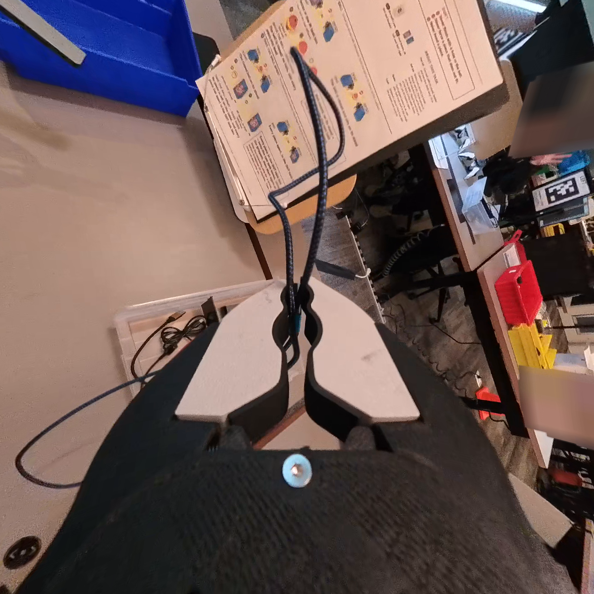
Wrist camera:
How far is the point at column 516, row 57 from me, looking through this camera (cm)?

102.2

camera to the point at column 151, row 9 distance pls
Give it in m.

0.516

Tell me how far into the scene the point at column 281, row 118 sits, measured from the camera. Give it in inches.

17.8

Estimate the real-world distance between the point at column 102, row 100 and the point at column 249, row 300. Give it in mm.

637

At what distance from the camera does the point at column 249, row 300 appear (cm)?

10.8

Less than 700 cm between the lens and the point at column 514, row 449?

yes

